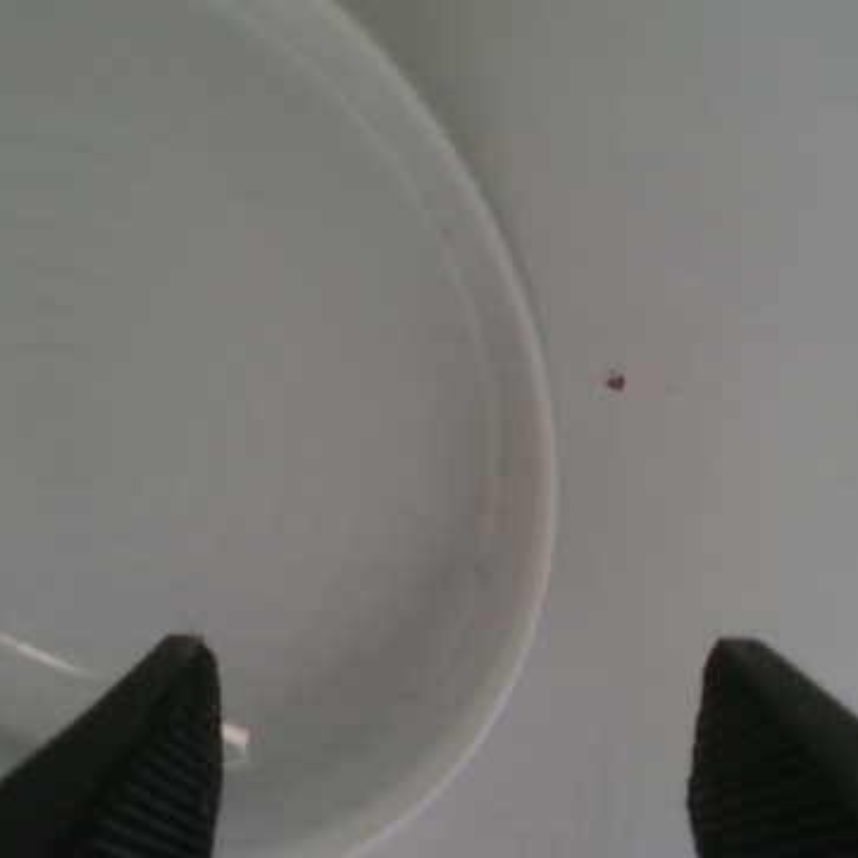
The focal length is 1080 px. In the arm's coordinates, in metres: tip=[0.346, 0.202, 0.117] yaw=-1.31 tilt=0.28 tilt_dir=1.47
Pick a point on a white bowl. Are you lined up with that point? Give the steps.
White bowl: at (94, 389)
Going straight down, the gripper lands at: (549, 498)
Offset right in the image ≈ -0.084 m
Offset up in the image ≈ 0.015 m
Image right, in the arm's axes = (cos(yaw), sin(yaw)) = (cos(-1.31), sin(-1.31)) = (0.258, -0.966)
Image up, in the arm's axes = (-sin(yaw), cos(yaw)) = (0.966, 0.258)
Move = offset right × image right + offset up × image up = -0.084 × (0.258, -0.966) + 0.015 × (0.966, 0.258) = (-0.007, 0.085) m
Target = tip + move = (0.346, 0.202) + (-0.007, 0.085) = (0.339, 0.287) m
Distance to move = √((-0.007)² + 0.085²) = 0.085 m
Lined up (within 0.02 m)? 0.085 ≥ 0.02, so no
